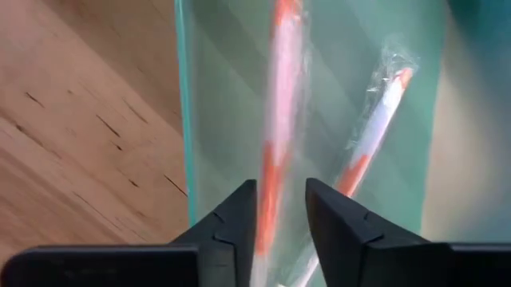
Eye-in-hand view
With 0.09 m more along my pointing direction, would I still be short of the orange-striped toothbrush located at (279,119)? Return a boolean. False
